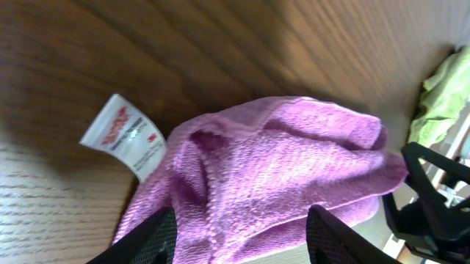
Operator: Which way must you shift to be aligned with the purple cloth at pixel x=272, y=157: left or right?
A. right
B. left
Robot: A
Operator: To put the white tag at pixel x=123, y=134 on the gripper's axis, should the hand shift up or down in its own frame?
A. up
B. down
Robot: A
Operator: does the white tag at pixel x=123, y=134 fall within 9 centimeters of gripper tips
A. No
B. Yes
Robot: B
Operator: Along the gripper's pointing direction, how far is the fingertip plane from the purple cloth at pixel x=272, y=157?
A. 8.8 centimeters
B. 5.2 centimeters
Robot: B
